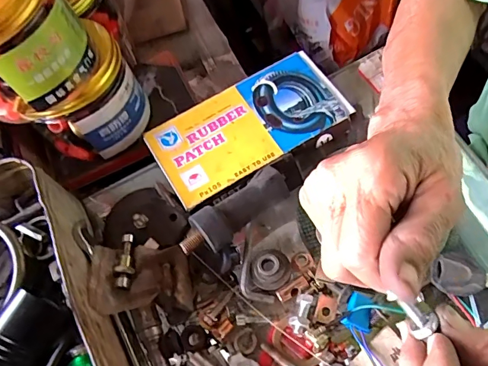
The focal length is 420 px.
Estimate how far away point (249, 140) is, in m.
0.301
